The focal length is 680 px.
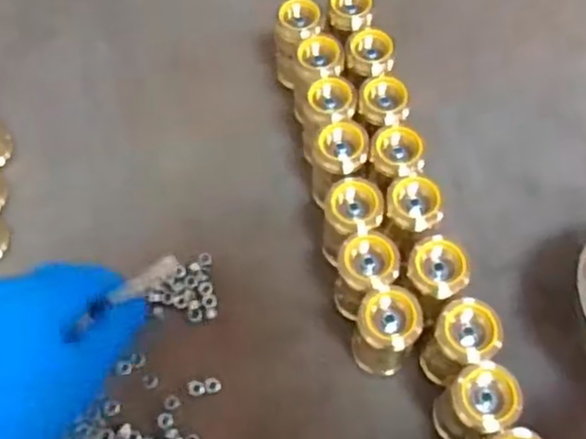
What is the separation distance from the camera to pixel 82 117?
0.449 meters

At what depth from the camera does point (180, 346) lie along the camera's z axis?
0.393 metres

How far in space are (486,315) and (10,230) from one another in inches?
11.36

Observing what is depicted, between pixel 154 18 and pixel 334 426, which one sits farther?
pixel 154 18

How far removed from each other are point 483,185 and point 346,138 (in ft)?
0.325

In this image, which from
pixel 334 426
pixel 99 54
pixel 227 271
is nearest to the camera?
pixel 334 426

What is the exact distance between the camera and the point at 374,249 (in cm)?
35.3

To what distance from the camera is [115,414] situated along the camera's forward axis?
1.231ft

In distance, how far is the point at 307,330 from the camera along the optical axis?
0.393 metres

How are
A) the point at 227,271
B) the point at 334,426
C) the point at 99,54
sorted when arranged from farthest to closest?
the point at 99,54, the point at 227,271, the point at 334,426

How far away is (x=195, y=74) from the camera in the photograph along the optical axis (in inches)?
18.29

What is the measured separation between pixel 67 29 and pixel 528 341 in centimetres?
36.3

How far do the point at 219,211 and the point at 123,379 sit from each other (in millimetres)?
113

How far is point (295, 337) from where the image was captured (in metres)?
0.391

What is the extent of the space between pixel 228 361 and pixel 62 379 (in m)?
0.103

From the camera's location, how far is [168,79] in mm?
460

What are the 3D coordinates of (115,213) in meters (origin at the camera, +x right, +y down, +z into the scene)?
(-0.110, -0.004, 0.422)

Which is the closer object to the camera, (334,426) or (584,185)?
(334,426)

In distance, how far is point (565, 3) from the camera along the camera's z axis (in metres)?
0.467

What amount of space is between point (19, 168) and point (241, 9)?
0.190m

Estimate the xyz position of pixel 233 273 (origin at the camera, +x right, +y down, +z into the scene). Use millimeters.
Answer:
(-36, 32, 407)

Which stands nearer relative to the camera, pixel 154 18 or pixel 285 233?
pixel 285 233

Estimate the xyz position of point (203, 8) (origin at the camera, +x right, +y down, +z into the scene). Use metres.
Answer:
(-0.065, -0.151, 0.485)
